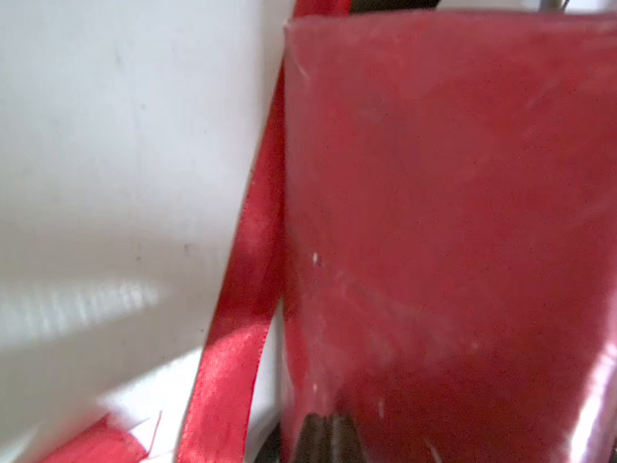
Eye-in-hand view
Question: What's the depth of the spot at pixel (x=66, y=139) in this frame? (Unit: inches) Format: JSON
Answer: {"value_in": 2.9}

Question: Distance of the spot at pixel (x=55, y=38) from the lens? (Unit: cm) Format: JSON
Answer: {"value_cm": 6.7}

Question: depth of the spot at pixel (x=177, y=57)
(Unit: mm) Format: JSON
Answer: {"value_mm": 79}

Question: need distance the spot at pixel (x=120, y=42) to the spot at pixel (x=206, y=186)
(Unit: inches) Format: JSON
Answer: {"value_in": 1.3}

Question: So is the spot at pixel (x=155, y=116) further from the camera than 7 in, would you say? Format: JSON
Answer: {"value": false}

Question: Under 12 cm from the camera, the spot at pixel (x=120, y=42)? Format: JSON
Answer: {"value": true}

